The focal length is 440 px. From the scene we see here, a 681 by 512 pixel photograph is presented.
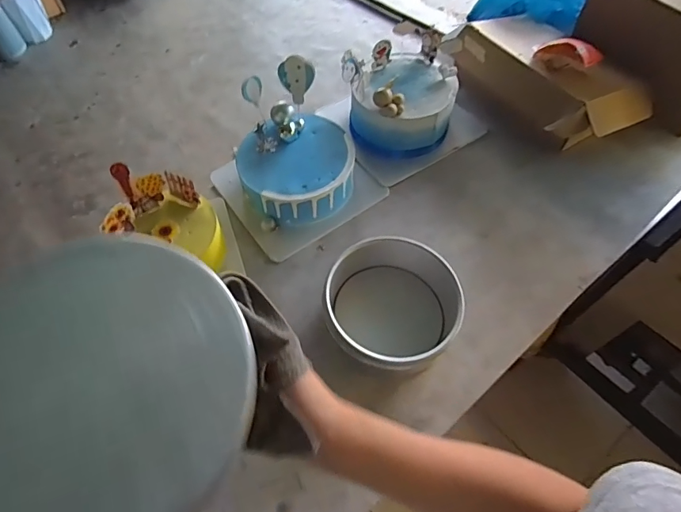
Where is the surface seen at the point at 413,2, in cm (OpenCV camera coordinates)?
(39.1, -142.6, 245.9)

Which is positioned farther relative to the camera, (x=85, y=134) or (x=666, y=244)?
(x=85, y=134)

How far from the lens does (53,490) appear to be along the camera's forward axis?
0.216 meters

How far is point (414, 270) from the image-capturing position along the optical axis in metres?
0.704

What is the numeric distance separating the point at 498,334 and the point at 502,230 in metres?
0.210

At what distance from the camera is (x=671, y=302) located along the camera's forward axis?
3.134 ft

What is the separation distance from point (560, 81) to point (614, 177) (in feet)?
0.672

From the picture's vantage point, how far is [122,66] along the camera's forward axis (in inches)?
85.11

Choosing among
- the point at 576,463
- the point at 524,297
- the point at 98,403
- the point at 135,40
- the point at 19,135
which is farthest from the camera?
the point at 135,40

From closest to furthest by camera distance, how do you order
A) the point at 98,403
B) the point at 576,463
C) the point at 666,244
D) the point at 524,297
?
the point at 98,403, the point at 524,297, the point at 666,244, the point at 576,463

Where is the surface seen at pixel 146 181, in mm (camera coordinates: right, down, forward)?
(-332, -127, 704)

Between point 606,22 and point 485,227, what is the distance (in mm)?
513

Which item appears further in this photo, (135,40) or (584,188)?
(135,40)

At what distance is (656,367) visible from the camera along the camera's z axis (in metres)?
1.311

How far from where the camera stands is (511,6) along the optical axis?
102.6 cm

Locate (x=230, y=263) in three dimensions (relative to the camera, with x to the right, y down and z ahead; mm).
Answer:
(-203, 11, 779)

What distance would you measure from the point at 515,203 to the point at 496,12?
0.505m

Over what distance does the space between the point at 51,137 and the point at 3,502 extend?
89.17 inches

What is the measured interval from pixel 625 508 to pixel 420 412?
15.31 inches

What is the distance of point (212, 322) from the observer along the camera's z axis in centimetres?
27.8

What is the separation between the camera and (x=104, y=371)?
0.253 metres

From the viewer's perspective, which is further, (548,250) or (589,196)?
(589,196)

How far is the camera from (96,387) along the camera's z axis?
0.810ft
